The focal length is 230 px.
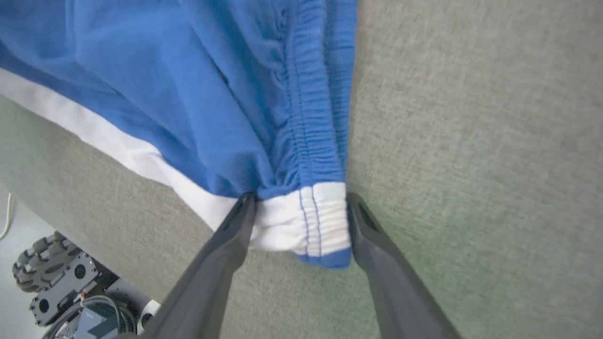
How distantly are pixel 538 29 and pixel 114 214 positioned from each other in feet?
0.774

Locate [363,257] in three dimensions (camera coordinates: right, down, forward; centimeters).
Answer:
(2.2, 3.1, 8.0)

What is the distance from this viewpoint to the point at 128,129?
0.122m

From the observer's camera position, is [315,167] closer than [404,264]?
No

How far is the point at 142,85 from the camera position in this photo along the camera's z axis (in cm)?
9.9

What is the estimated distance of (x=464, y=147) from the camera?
0.094 meters

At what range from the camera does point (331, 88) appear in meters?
0.100

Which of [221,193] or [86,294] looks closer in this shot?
[221,193]

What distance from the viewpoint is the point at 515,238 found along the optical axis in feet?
0.294

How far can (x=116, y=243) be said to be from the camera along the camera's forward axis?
0.459 feet

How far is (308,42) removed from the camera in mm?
93

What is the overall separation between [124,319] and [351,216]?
48.3 cm

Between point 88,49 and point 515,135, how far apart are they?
0.584ft

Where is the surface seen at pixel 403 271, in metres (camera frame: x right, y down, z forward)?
(0.030, 0.029, 0.067)

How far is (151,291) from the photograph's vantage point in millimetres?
138

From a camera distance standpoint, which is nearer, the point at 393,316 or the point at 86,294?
the point at 393,316

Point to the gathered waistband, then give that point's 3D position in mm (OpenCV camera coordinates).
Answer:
[315,118], at (6, -21, 94)

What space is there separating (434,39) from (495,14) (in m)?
0.029
